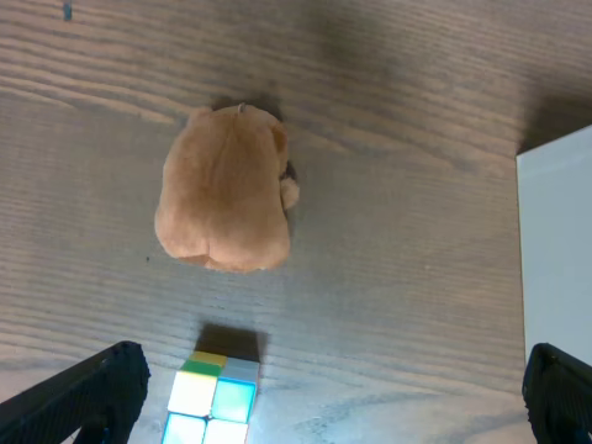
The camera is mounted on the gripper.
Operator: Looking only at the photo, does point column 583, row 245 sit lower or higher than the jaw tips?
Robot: Higher.
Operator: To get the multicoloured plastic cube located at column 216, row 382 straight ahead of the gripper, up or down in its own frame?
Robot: Down.
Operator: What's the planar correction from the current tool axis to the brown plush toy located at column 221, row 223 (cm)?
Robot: 6.1 cm left; 2.8 cm down.
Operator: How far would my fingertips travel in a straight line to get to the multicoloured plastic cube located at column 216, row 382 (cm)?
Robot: 18.7 cm.
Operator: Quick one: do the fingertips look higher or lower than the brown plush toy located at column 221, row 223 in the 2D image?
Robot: Lower.
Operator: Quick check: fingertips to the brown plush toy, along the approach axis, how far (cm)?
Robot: 13.3 cm.
